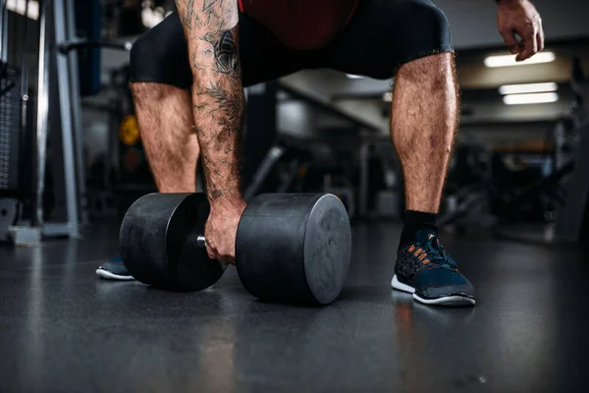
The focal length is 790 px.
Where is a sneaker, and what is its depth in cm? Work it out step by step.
Location: (431, 273)
Edges: (401, 249), (472, 305)
Size in pixels = sqrt((472 - 401)**2 + (305 - 249)**2) = 90 px
True size ~ 15.8 cm
Depth = focal length * true size / size in pixels = 790 * 15.8 / 90 = 138.7 cm
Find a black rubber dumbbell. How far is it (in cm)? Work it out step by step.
Location: (263, 245)
Edges: (120, 239), (349, 251)
Size in pixels = sqrt((349 - 120)**2 + (251 - 239)**2) = 229 px
True size ~ 38.4 cm
Depth = focal length * true size / size in pixels = 790 * 38.4 / 229 = 132.5 cm
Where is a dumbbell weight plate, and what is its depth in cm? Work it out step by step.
Location: (294, 248)
Edges: (236, 252), (350, 242)
Size in pixels = sqrt((350 - 236)**2 + (252 - 242)**2) = 114 px
True size ~ 18.8 cm
Depth = focal length * true size / size in pixels = 790 * 18.8 / 114 = 130.3 cm
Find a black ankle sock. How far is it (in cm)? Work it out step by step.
Location: (415, 225)
Edges: (399, 242), (432, 213)
Size in pixels = sqrt((432 - 399)**2 + (242 - 213)**2) = 44 px
True size ~ 8.2 cm
Depth = focal length * true size / size in pixels = 790 * 8.2 / 44 = 147.2 cm
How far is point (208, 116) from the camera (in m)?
1.38
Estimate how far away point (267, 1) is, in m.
1.43
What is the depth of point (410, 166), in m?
1.49
